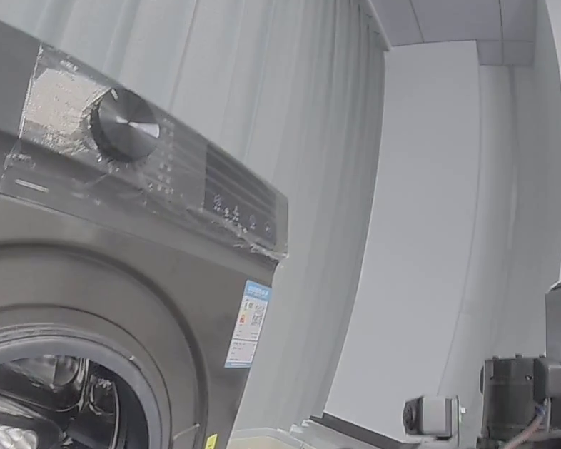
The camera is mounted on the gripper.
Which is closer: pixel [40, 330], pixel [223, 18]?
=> Pixel [40, 330]
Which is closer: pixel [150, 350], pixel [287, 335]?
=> Pixel [150, 350]
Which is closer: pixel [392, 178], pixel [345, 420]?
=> Pixel [345, 420]
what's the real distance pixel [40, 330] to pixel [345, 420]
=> 8.3 ft
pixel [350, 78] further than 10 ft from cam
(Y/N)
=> N
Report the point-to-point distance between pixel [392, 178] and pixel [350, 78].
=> 2.6 ft
